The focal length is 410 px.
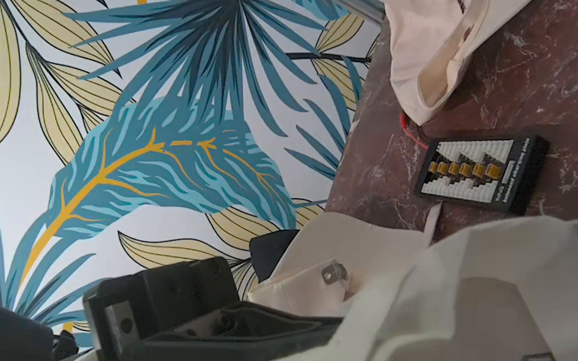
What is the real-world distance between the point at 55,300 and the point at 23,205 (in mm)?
159

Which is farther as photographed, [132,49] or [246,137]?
[246,137]

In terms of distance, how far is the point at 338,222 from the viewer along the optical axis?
52.6cm

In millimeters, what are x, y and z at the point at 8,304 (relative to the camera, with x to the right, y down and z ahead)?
(-472, 195, 650)

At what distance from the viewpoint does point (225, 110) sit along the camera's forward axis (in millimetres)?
773

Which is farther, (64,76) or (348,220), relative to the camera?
(64,76)

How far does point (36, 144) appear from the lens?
26.15 inches

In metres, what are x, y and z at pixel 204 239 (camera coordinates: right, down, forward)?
(-0.161, 0.107, 0.761)

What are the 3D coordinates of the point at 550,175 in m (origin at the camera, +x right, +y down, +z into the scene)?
(0.226, -0.001, 0.371)

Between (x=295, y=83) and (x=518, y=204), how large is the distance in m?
0.520

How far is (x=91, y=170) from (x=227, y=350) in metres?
0.642

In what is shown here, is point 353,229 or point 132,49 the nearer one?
point 353,229

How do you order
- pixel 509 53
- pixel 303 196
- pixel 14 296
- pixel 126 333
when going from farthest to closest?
pixel 303 196 → pixel 14 296 → pixel 509 53 → pixel 126 333

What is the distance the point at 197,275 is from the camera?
0.192m

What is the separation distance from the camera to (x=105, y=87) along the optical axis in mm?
702

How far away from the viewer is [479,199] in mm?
412

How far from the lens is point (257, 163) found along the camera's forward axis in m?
0.794

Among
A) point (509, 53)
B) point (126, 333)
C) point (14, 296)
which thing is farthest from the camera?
point (14, 296)

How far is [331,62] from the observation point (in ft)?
2.776

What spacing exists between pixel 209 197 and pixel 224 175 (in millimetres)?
48

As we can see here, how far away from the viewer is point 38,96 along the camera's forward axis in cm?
66.5

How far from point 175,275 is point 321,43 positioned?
718 mm

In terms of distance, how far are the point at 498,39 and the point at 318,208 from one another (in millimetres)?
434
